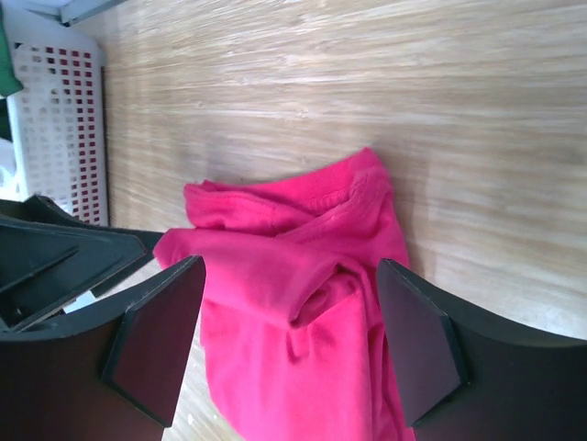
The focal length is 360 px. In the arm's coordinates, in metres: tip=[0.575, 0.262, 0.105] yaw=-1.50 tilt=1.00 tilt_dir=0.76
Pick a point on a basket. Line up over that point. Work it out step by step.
Basket: pixel (56, 117)
Going straight down, the gripper lands at: (361, 243)
Offset right in the picture ≈ -0.380 m
Offset up in the picture ≈ 0.088 m
Picture right, in the arm's axes = (cos(yaw), sin(yaw)) = (cos(-1.50), sin(-1.50)) = (0.071, -0.997)
Picture up, in the arm's axes = (-sin(yaw), cos(yaw)) = (0.997, 0.071)
Move = offset right · picture right + offset up · picture up = -0.380 · (0.071, -0.997) + 0.088 · (0.997, 0.071) = (0.061, 0.385) m
New position = tip + move = (0.575, 0.262) + (0.061, 0.385) = (0.636, 0.647) m
Length of the move = √(0.061² + 0.385²) = 0.390 m
Lined up before the move (within 0.02 m)? 0.390 ≥ 0.02, so no
